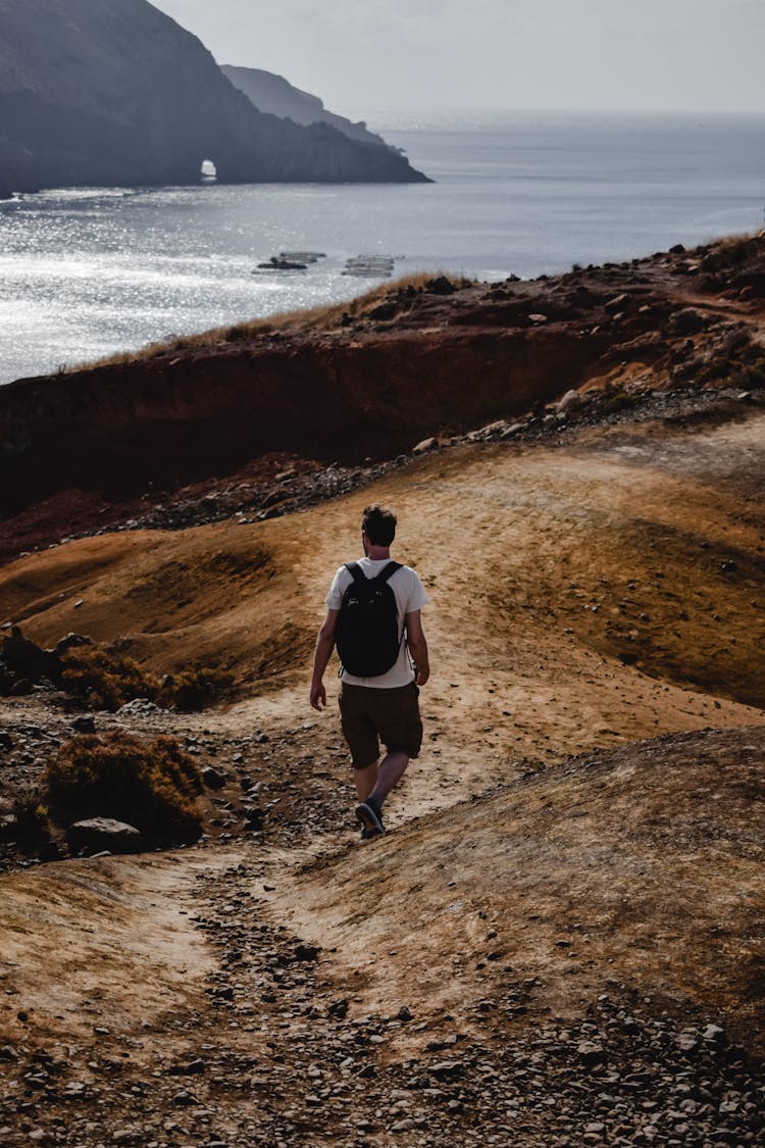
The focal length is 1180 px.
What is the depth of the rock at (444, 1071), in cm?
562.5
